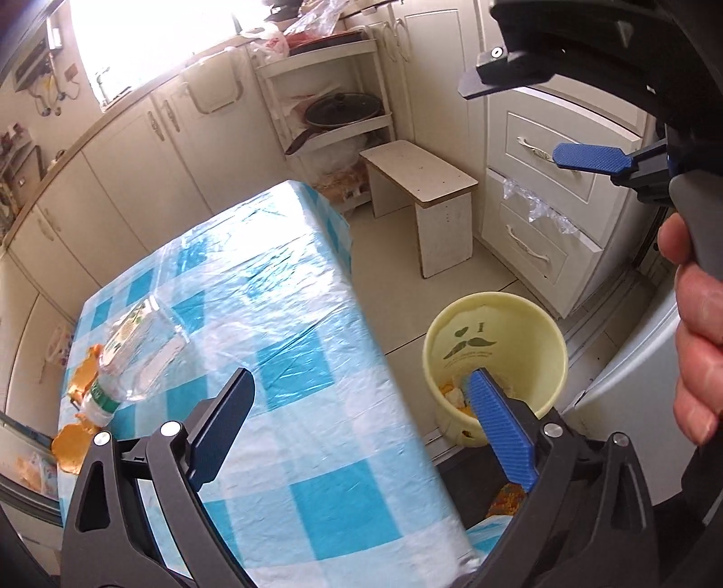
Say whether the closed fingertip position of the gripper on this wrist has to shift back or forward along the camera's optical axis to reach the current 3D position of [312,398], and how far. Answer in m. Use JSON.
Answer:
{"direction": "forward", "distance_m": 0.051}

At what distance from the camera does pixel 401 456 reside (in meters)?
0.143

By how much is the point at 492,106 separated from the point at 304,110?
665 mm

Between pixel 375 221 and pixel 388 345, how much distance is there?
19.25 inches

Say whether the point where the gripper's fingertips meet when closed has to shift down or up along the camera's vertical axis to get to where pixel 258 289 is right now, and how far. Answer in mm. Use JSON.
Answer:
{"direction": "up", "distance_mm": 39}

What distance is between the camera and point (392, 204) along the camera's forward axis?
37.39 inches

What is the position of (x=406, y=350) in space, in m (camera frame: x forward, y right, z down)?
(0.651, 0.111, 0.135)

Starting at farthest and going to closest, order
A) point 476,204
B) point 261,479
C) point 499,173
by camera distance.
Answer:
point 476,204, point 499,173, point 261,479

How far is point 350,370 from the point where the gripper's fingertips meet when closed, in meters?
0.062

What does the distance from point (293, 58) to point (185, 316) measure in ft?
2.417

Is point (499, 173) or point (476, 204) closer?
point (499, 173)

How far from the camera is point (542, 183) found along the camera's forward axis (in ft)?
1.371

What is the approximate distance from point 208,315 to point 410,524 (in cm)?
25.9

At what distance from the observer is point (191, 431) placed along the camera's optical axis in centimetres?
6.7

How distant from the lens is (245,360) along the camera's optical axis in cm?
21.5

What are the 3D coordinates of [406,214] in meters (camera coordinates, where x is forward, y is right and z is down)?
(0.965, 0.167, -0.285)

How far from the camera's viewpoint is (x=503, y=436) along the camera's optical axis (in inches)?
2.93

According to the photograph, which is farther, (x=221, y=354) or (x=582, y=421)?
(x=582, y=421)

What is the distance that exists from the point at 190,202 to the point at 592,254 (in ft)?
4.176

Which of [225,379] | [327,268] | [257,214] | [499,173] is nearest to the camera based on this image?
[225,379]

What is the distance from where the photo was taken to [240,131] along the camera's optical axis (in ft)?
2.717

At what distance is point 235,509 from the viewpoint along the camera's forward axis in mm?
135

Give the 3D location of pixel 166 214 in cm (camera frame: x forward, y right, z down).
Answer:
(90.8, -79.6, -32.6)

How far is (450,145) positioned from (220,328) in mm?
695

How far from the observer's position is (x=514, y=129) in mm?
408

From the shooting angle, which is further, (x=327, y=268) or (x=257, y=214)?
(x=257, y=214)

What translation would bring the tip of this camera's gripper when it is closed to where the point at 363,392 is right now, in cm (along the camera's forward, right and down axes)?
(4.6, 0.3, 3.0)
